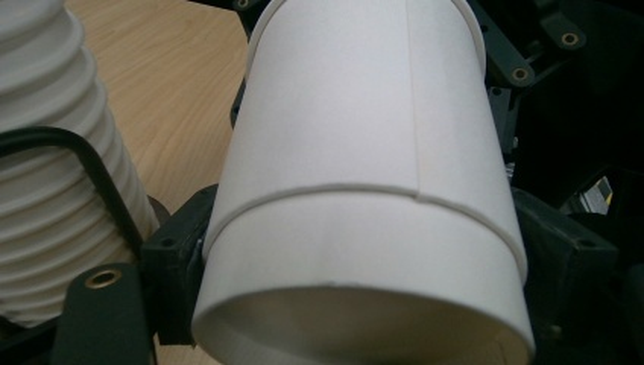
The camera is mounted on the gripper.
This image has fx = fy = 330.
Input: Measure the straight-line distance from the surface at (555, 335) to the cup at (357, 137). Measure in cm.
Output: 5.9
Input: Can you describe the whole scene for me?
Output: Smooth white paper cups, apparently nested together, lie between dark mechanical gripper parts with their open end towards the viewer. On the left is a ridged white object with a dark curved bar in front of it. A light wood-grain surface lies behind them, and the right side of the view is mostly very dark.
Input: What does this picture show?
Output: It shows a close-up of smooth white paper cups, one nested in another, between dark gripper parts, with a ridged white object to the left.
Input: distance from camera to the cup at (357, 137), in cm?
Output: 5.9
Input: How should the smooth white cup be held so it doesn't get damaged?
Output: Grip it gently around its sides, since squeezing too hard could crush it.
